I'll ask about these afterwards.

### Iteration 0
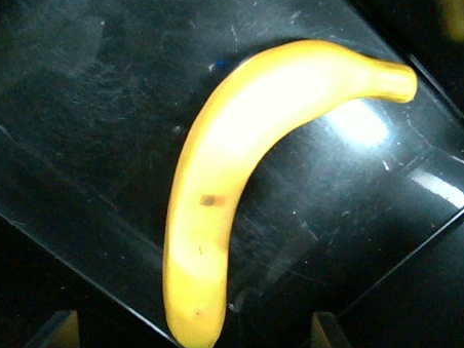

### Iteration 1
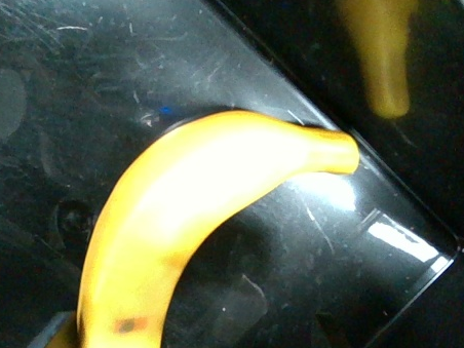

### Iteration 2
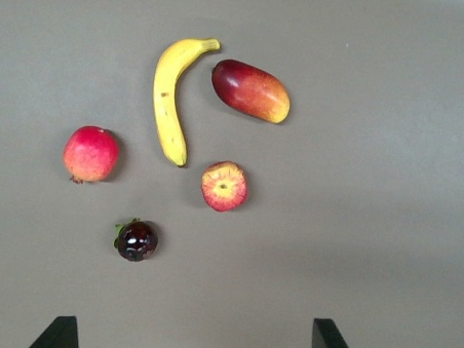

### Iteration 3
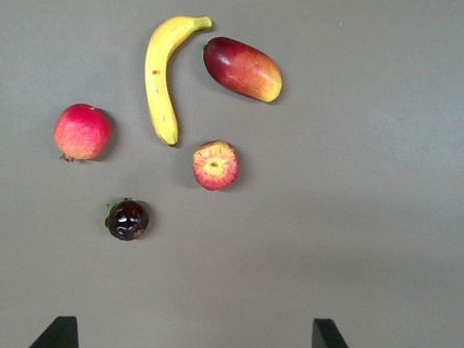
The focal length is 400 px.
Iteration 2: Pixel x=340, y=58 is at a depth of 605 millimetres.
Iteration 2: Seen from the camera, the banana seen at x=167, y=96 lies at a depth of 569 millimetres.
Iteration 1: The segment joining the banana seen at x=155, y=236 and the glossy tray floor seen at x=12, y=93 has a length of 84 millimetres.
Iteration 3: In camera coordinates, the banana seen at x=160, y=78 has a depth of 567 millimetres.
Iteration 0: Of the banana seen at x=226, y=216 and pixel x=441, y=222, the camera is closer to the banana seen at x=226, y=216.
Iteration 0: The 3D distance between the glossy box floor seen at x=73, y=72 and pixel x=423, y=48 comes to 174 millimetres.
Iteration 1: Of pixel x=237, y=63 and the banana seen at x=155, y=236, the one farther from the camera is pixel x=237, y=63.
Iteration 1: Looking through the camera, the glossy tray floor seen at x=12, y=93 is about 157 millimetres away.
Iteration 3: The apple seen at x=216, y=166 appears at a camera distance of 551 millimetres.
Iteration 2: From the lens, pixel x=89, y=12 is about 591 millimetres away.
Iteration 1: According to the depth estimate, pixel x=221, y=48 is 164 millimetres from the camera.
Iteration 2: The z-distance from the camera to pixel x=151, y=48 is 597 millimetres.
